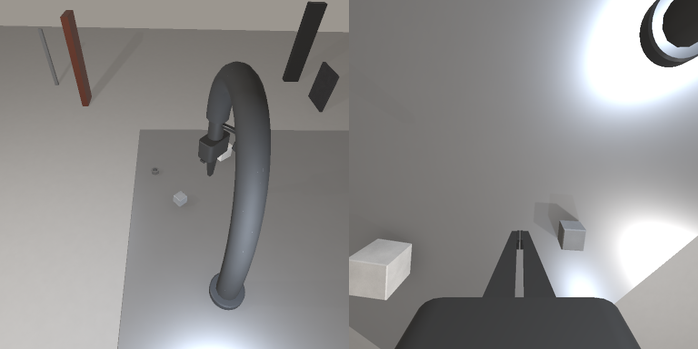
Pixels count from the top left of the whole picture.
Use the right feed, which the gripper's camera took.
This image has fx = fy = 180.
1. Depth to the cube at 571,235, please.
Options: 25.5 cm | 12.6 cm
25.5 cm
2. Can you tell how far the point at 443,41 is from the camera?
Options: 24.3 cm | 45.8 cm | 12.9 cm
24.3 cm
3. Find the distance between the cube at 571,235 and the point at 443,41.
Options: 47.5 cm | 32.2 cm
32.2 cm
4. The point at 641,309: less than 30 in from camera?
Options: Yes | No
No
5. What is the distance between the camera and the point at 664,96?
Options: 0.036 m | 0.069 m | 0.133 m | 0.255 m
0.255 m
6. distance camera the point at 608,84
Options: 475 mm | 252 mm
252 mm
